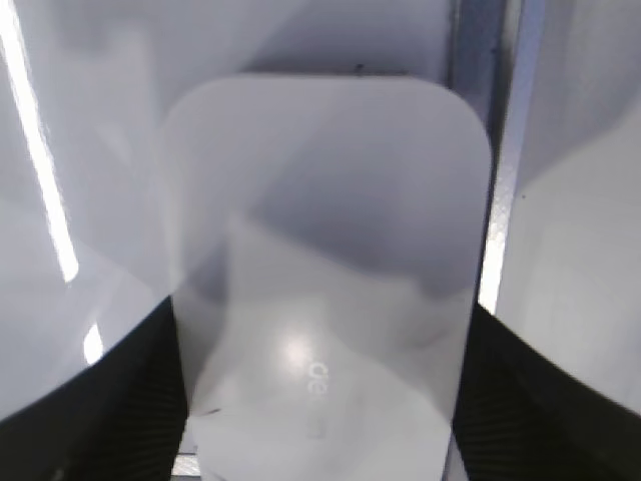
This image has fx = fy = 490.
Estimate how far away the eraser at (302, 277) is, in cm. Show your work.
Physical span ≈ 5.9 cm
Edge pixels: (184, 277), (476, 277)
Span in the image = 476 − 184 = 292 px
Depth = focal length × physical span / span in the image = 490 × 5.9 / 292 = 9.9 cm
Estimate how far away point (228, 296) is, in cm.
10.2
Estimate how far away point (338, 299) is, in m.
0.100
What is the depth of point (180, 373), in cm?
10.7
